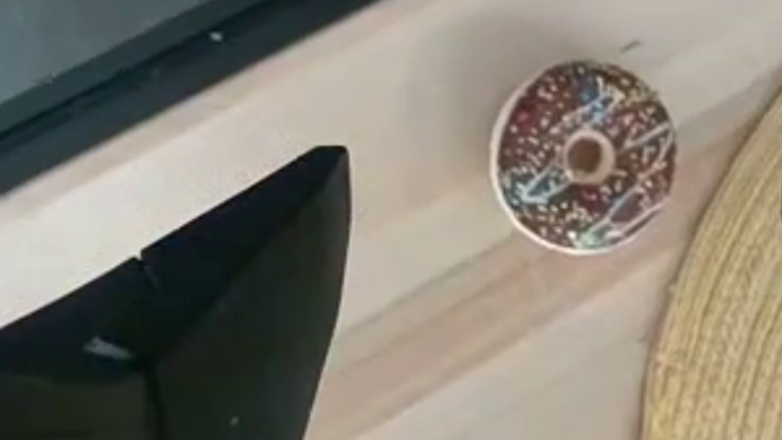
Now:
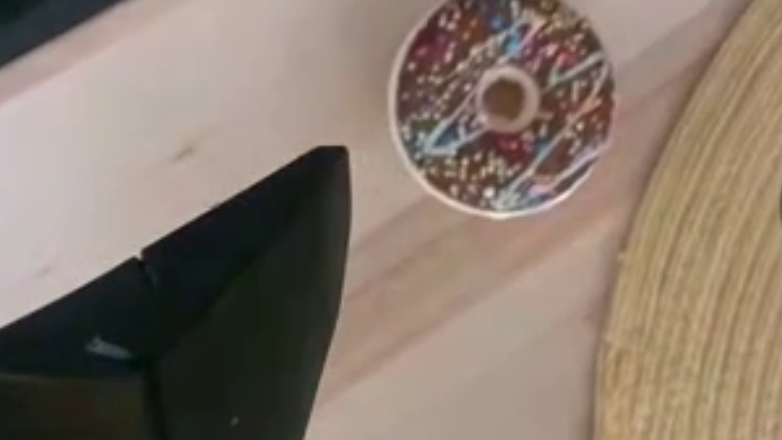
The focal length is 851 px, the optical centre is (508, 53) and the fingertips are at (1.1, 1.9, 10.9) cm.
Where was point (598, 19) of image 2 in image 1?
[662, 89]
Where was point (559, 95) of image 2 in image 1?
[632, 157]
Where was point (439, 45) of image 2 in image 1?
[537, 112]
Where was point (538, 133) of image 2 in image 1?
[614, 188]
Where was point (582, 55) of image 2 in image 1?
[653, 125]
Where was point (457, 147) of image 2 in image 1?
[548, 196]
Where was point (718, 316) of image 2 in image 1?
[749, 344]
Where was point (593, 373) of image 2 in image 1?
[643, 385]
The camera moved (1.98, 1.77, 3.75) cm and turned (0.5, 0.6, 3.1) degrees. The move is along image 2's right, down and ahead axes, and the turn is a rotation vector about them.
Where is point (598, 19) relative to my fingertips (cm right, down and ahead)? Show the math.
In image 1: (662, 89)
Lens distortion: small
With the camera's turn undone = (662, 89) rotated by (-0.5, -0.6, -3.1) degrees = (655, 88)
Parallax in y = 88 - 19 = 69 px
Pixels from centre = 88 - 53 = 35 px
Depth = (focal length * move down - pixels from centre * move ahead) / parallax = (851 * 1.77 - 35 * 3.75) / 69 = (1506.27 - 131.25) / 69 = 1375.02 / 69 = 19.9 cm
Right of the camera = (x - centre x) * depth / focal length = (598 - 508) * 19.9 / 851 = 2.1 cm
Down from the camera = (y - centre y) * depth / focal length = (19 - 53) * 19.9 / 851 = -0.8 cm
From the fingertips = (right, down, depth) - fingertips = (2.1, -0.8, 19.9) - (1.1, 1.9, 10.9) = (1.0, -2.7, 9.0) cm
Between the fingers? no
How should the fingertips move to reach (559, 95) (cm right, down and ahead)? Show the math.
In image 1: (632, 157)
Lens distortion: small
With the camera's turn undone = (632, 157) rotated by (-0.5, -0.6, -3.1) degrees = (629, 158)
Parallax in x = 629 - 559 = 70 px
Pixels from centre = 629 - 508 = 121 px
Depth = (focal length * move right - pixels from centre * move ahead) / parallax = (851 * 1.98 - 121 * 3.75) / 70 = (1684.98 - 453.75) / 70 = 1231.23 / 70 = 17.6 cm
Right of the camera = (x - centre x) * depth / focal length = (559 - 508) * 17.6 / 851 = 1.1 cm
Down from the camera = (y - centre y) * depth / focal length = (95 - 53) * 17.6 / 851 = 0.9 cm
From the fingertips = (right, down, depth) - fingertips = (1.1, 0.9, 17.6) - (1.1, 1.9, 10.9) = (0.0, -1.0, 6.7) cm
Between the fingers? no
